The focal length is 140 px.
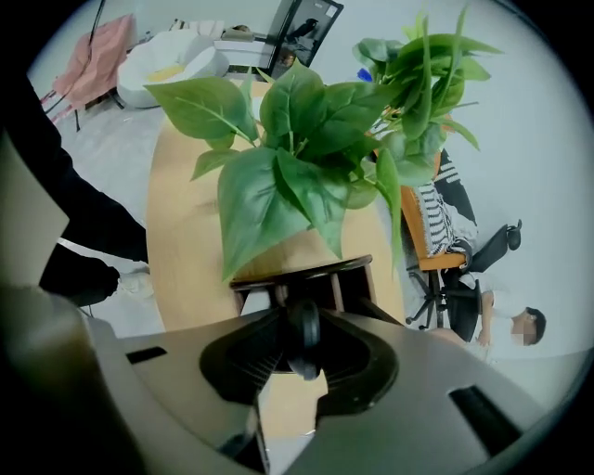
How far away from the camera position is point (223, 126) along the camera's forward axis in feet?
0.32

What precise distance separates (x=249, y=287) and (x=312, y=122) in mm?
152

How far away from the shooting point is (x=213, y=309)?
6.73 inches

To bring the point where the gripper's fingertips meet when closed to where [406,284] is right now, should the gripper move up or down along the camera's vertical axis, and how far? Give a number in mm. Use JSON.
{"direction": "down", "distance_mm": 357}

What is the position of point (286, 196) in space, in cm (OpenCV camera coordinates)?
(-0.6, -2.4, 7.5)

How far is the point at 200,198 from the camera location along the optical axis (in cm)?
19.9

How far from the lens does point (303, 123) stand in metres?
0.09

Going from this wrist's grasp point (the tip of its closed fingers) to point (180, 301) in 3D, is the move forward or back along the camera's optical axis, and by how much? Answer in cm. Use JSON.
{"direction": "forward", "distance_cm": 4.9}

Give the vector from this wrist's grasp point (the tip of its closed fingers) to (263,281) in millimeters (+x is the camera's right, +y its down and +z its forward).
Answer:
(-25, -13, 19)

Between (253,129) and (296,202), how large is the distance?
10.5 cm

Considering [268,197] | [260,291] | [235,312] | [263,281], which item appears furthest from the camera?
[235,312]

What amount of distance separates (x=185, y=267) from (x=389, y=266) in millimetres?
431

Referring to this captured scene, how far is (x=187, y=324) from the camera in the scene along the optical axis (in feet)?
0.49

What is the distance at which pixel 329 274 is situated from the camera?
0.13 metres

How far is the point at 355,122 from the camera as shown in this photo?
0.229 feet

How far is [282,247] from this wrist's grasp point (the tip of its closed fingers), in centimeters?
13.6

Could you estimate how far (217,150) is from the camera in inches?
4.93

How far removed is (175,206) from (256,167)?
0.20 metres

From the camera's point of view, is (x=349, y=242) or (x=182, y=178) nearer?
(x=182, y=178)

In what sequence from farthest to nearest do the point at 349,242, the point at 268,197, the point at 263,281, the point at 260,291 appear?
1. the point at 349,242
2. the point at 260,291
3. the point at 263,281
4. the point at 268,197

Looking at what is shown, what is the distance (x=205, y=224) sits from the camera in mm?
194

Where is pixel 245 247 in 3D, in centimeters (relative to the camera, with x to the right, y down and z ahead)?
(-2.7, 0.4, 6.9)

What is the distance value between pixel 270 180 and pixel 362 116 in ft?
0.23

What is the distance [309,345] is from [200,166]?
0.20m

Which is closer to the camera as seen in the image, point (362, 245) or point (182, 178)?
point (182, 178)

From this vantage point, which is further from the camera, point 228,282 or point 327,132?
point 228,282

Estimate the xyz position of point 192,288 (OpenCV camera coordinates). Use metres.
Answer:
(-0.150, 0.072, 0.167)
